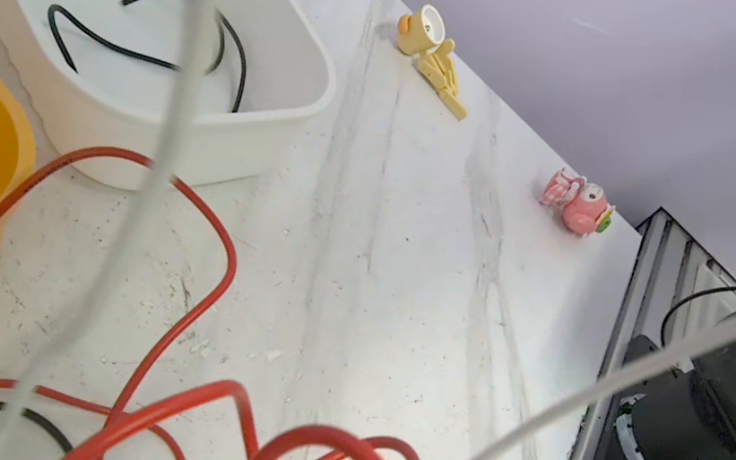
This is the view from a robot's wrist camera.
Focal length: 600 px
Can you see whether the spot at pixel (449, 371) or the spot at pixel (61, 262) is farther from the camera? Tell me briefly.
Answer: The spot at pixel (449, 371) is deeper.
How far off is the spot at pixel (693, 49) from the spot at pixel (61, 262)? Answer in centimetres. Tell me briefly.
Answer: Close to 56.8 cm.
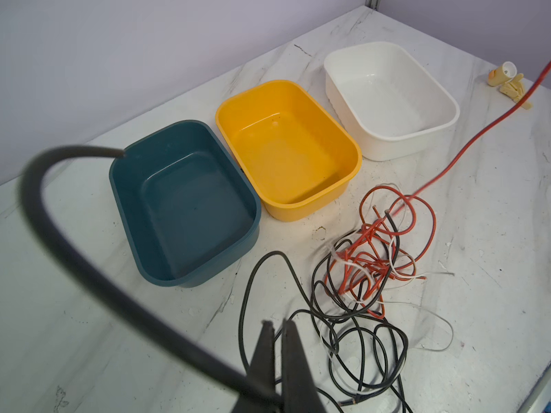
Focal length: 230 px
Can you see whether the spot at pixel (501, 215) or the spot at pixel (198, 378) is farther from the camera? Tell me briefly.
Answer: The spot at pixel (501, 215) is deeper.
How far off is the spot at pixel (547, 222) from the spot at pixel (453, 389)? Answer in centimetres. Tell me briefly.
Answer: Close to 26.5 cm.
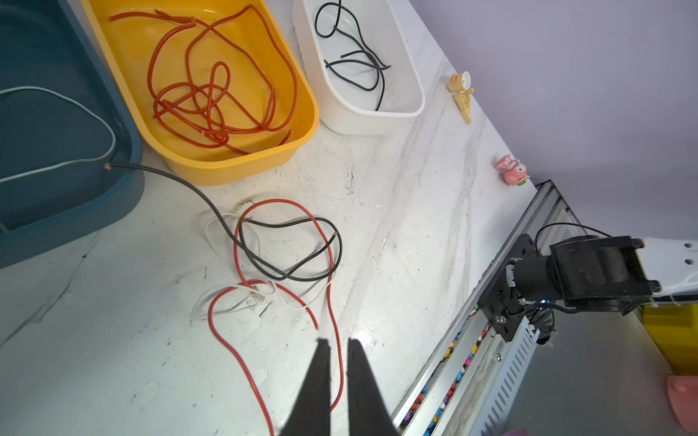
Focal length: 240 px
Can you see whether the spot at pixel (116, 68) or the spot at pixel (113, 27) is farther from the camera? Tell me briefly.
Answer: The spot at pixel (113, 27) is deeper.
How far off is the spot at pixel (183, 223) from the yellow bin at pixel (242, 166)? Answer in centimetres. Tell me briefly.
Answer: Close to 8.1 cm.
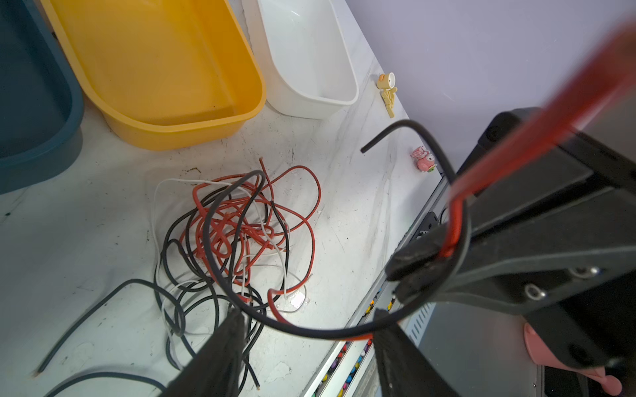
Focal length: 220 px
Can you see whether the pink toy at pixel (424, 161) or the spot at pixel (435, 127) is farther from the camera? Tell me briefly.
Answer: The spot at pixel (435, 127) is deeper.
How far off is the pink toy at pixel (424, 161) from the spot at pixel (211, 166)? Answer in centimetres. Tell me briefly.
Answer: Close to 46.6 cm.
